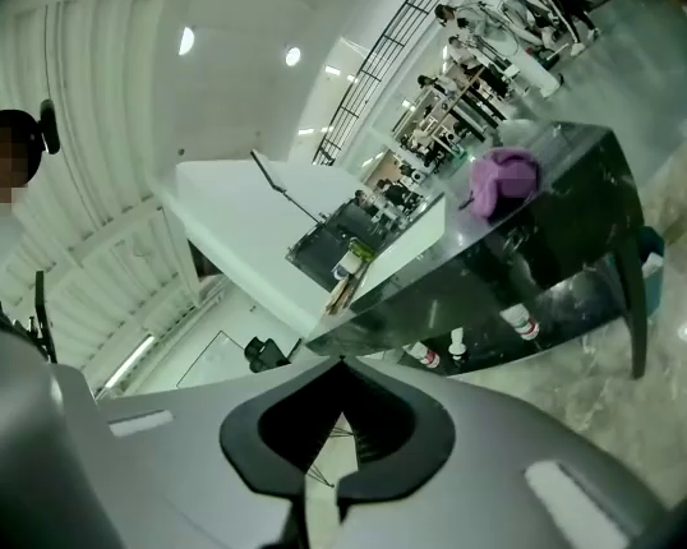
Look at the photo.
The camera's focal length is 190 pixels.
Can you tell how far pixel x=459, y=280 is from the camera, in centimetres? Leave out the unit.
27.8
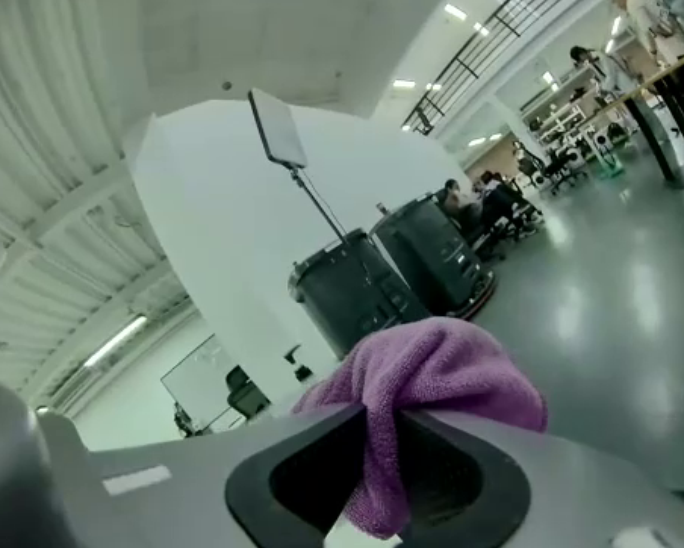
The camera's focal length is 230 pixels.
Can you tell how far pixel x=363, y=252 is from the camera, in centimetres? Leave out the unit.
130.1
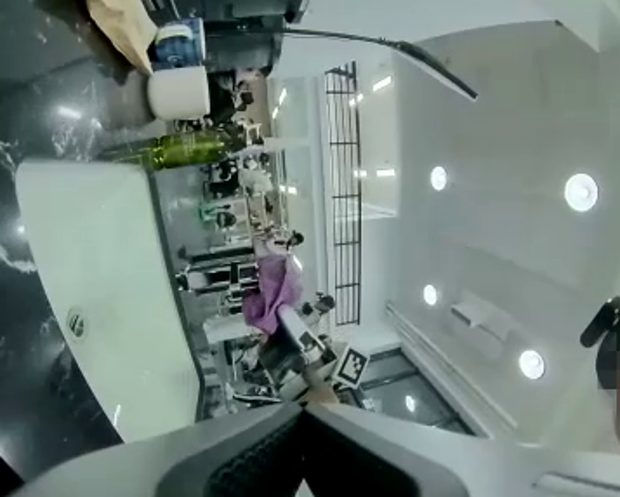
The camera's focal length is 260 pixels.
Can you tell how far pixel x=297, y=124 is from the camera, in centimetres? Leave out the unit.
533.5
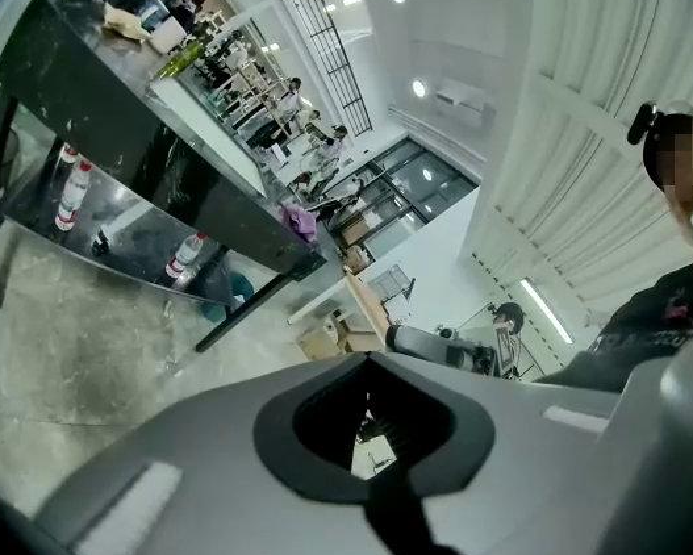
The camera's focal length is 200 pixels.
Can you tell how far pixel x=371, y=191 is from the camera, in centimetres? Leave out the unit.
569.0
